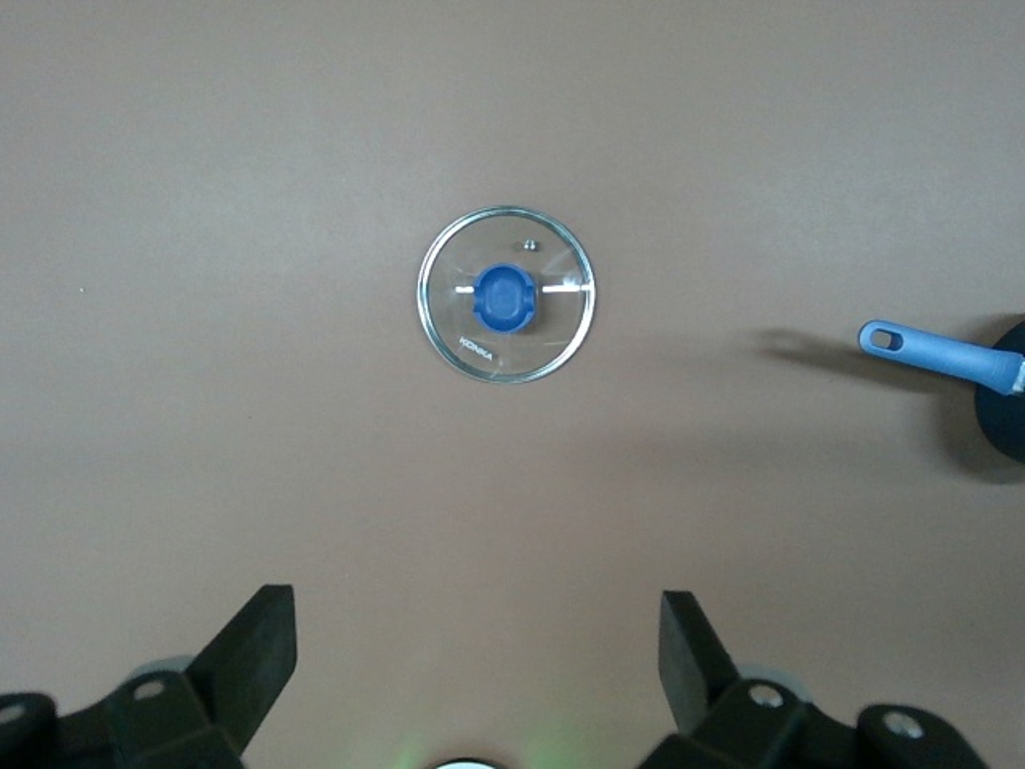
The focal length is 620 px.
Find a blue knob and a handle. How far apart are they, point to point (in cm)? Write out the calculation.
Blue knob: pixel (503, 289), depth ≈ 55.6 cm
Handle: pixel (998, 369), depth ≈ 53.3 cm
Difference in the image plane ≈ 43.5 cm
Depth difference = 55.6 − 53.3 = 2.3 cm
Distance = √(difference in the image plane² + depth difference²) = √(43.5² + 2.3²) = 43.6 cm
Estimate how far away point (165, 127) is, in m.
0.590
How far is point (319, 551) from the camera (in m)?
0.661
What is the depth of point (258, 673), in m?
0.130
